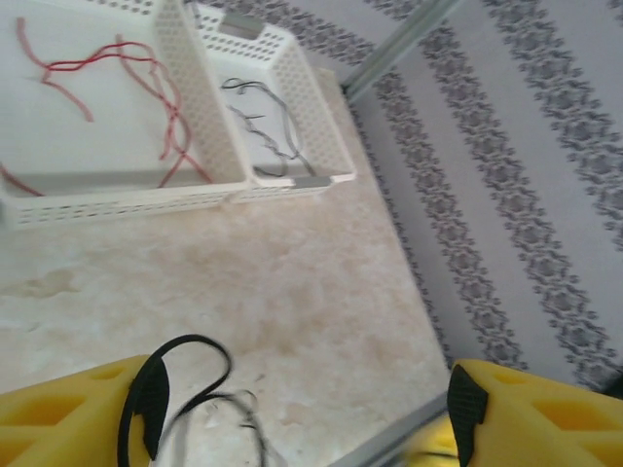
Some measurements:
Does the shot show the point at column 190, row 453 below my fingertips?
Yes.
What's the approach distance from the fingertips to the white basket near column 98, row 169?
359 millimeters.
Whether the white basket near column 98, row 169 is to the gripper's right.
no
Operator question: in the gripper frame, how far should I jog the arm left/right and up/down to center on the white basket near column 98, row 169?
243 millimeters left / 52 millimeters down.
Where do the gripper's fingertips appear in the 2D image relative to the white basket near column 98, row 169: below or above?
Below.
